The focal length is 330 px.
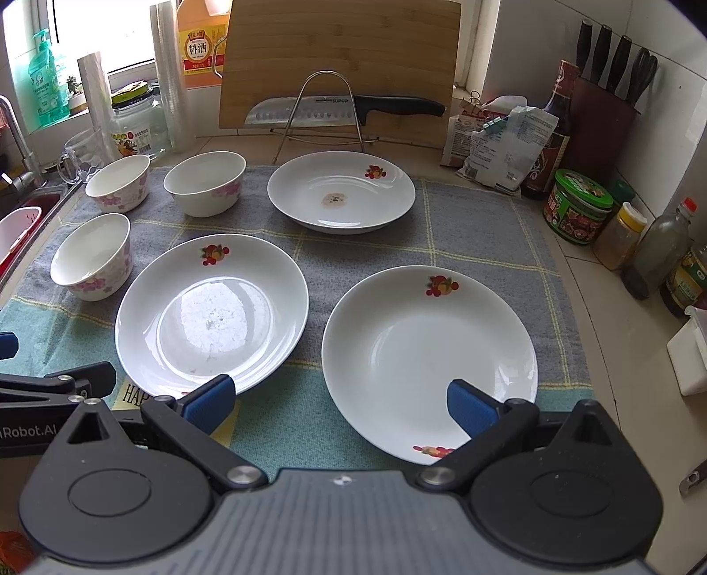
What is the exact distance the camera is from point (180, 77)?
0.410 m

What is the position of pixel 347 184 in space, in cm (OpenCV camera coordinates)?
(0.4, -15.8, 42.9)

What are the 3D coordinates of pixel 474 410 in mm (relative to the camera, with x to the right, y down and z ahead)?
(46, 38, 104)

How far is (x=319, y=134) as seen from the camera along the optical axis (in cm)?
53.6

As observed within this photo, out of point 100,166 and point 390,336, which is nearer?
point 390,336

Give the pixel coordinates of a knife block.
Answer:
(606, 110)

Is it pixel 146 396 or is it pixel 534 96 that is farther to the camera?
pixel 534 96

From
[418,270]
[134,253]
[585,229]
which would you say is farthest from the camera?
[585,229]

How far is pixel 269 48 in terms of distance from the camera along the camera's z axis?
378mm

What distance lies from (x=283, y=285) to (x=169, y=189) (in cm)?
21.1

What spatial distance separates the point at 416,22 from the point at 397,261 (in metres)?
0.367

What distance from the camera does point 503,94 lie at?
434mm

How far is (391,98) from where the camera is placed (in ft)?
1.290

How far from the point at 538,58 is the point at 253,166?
51.4 cm

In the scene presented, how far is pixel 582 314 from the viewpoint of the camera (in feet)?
1.050

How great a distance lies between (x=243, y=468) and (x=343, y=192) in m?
0.401

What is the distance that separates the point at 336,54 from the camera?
0.381 metres

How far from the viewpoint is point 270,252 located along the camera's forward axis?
309mm
